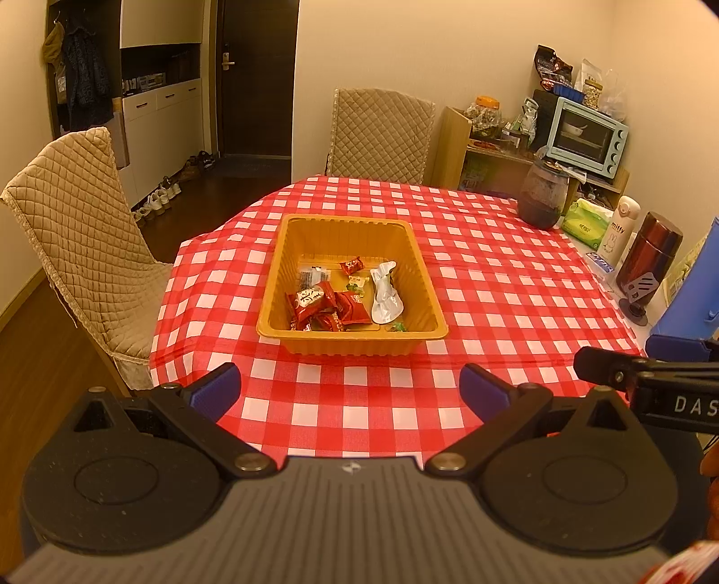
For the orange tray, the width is 8.6 in.
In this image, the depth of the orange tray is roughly 22.6 in.
